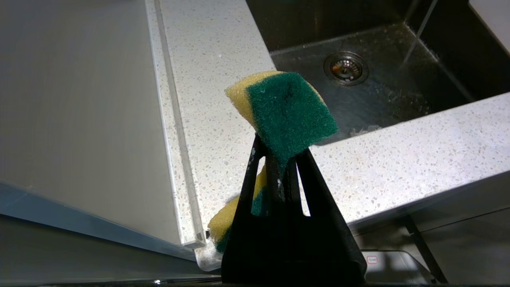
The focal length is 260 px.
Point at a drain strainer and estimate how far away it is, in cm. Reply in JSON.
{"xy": [346, 68], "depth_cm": 66.9}
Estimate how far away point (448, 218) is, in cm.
83.3
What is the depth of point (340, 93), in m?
0.635
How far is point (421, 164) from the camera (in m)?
0.313
